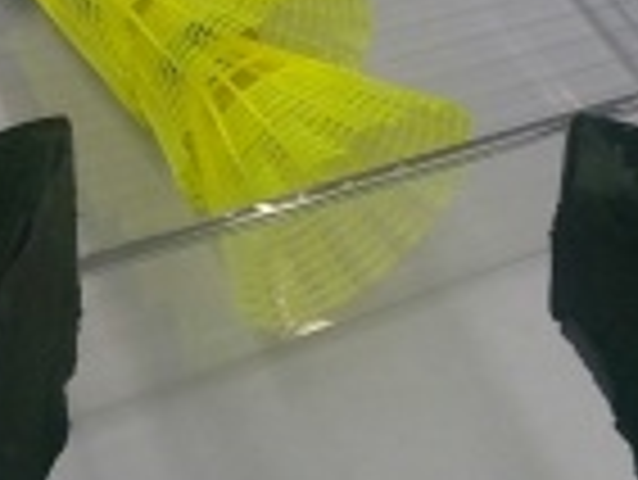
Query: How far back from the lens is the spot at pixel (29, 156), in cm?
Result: About 8.4 cm
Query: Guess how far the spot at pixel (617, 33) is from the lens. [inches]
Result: About 12.7 in
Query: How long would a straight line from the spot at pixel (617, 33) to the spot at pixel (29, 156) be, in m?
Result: About 0.274 m
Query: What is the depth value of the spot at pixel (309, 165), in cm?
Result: About 19.8 cm
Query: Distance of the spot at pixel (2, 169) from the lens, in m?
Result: About 0.082 m
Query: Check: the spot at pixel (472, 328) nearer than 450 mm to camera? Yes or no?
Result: Yes
